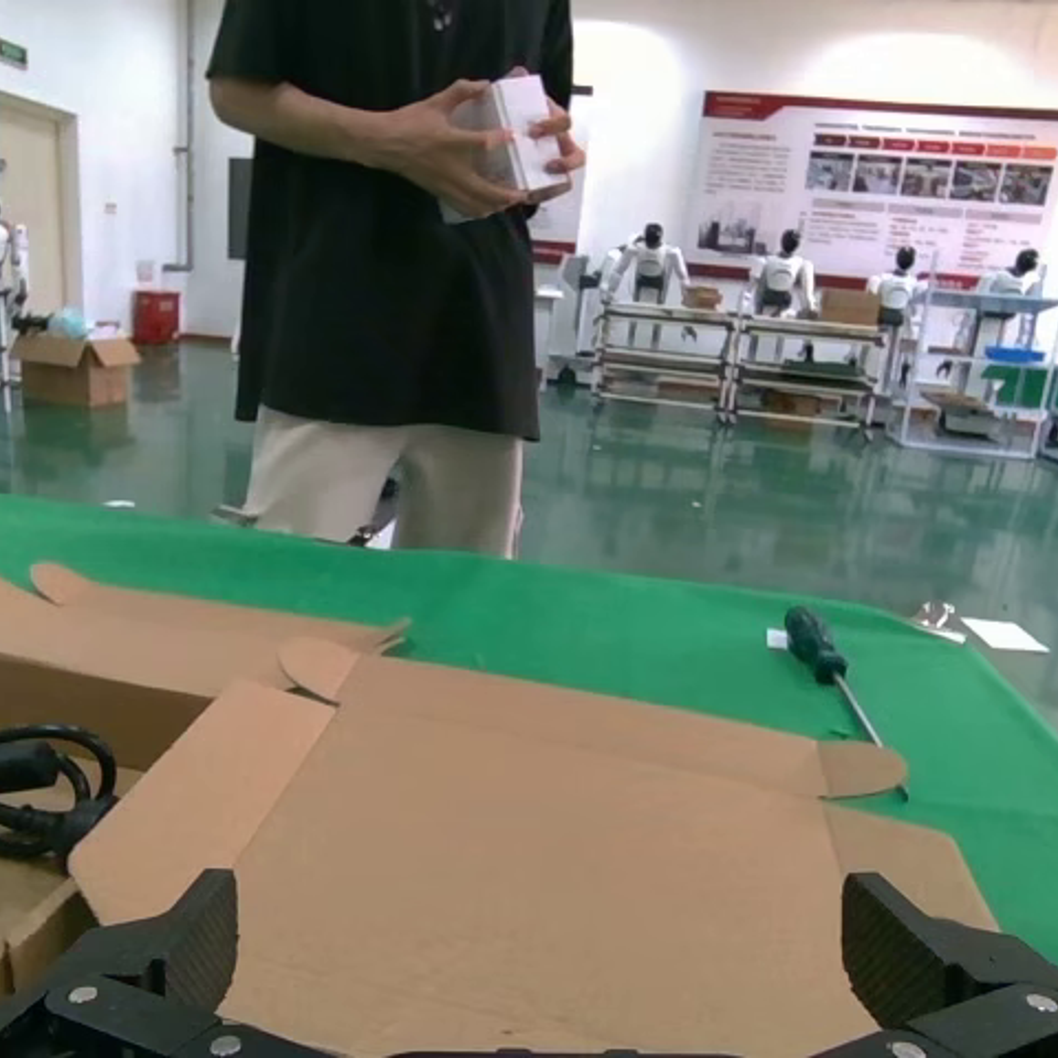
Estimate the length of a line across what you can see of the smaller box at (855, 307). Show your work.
Physical span ≈ 36.4 cm
Opposite edges: (823, 305), (880, 310)
Apparent span = sqrt((880 - 823)^2 + (310 - 305)^2) = 57 px
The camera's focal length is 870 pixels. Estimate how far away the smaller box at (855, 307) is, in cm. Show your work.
Depth = focal length * physical span / apparent span = 870 * 36.4 / 57 = 555.6 cm
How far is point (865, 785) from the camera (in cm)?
40.6
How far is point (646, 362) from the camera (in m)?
6.082
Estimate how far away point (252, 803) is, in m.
0.344
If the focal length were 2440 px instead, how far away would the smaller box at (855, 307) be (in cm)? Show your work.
Depth = focal length * physical span / apparent span = 2440 * 36.4 / 57 = 1558.2 cm
